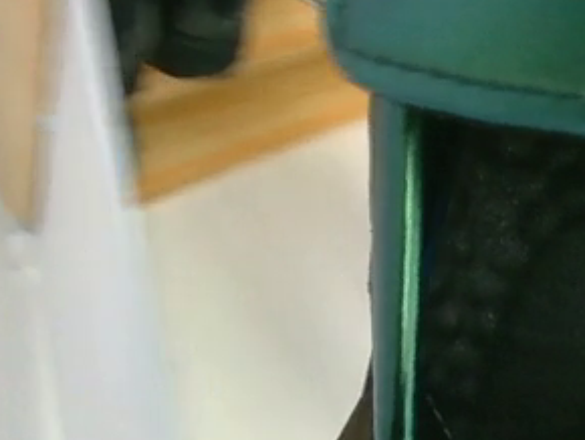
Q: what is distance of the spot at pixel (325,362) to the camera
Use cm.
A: 65.3 cm
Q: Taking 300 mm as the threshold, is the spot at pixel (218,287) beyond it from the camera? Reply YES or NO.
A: YES
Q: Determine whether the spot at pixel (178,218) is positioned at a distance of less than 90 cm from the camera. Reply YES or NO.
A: YES
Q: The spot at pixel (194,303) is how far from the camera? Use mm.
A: 645 mm
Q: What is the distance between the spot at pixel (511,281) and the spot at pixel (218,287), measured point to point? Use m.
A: 0.500 m
